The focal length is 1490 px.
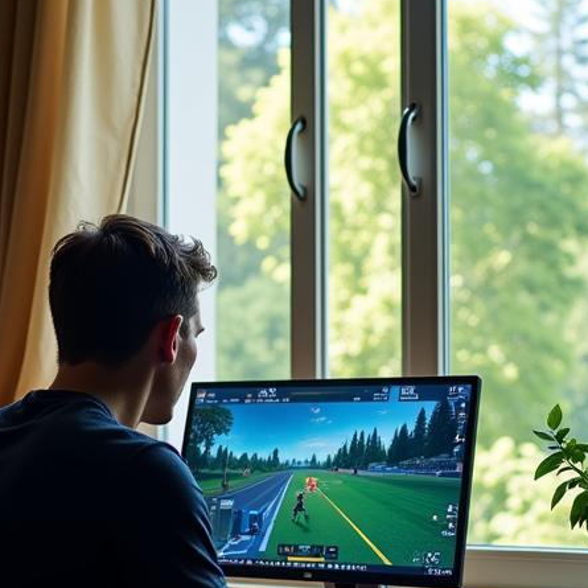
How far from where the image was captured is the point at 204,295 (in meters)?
3.33

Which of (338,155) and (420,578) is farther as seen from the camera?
(338,155)

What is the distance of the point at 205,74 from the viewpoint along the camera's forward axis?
3.43 meters

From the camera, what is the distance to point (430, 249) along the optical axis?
2.95 meters

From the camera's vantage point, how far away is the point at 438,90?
9.76 feet

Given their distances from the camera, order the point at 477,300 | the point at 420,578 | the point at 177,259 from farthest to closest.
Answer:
the point at 477,300 > the point at 420,578 > the point at 177,259

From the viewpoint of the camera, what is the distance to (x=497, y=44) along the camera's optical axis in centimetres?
313

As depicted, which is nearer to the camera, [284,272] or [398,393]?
[398,393]

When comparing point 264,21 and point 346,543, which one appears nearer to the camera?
point 346,543

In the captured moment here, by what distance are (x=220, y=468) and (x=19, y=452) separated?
0.93m

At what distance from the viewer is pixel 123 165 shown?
10.4 feet

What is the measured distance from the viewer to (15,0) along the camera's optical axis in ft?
10.8

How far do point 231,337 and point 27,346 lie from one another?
0.47 m

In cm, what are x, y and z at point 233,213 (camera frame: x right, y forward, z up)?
(-14, 340, 18)

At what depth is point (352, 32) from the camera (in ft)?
10.8

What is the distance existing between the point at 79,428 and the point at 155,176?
5.18 feet

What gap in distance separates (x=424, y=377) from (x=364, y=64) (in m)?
1.02

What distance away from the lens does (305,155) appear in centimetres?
309

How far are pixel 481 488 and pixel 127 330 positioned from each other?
1243mm

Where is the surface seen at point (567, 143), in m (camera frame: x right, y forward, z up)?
(0.64, 3.50, 0.35)

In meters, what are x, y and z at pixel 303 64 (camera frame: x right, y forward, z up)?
(0.02, 3.11, 0.48)

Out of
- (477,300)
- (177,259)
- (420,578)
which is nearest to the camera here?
(177,259)

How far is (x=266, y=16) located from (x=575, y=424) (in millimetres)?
1150
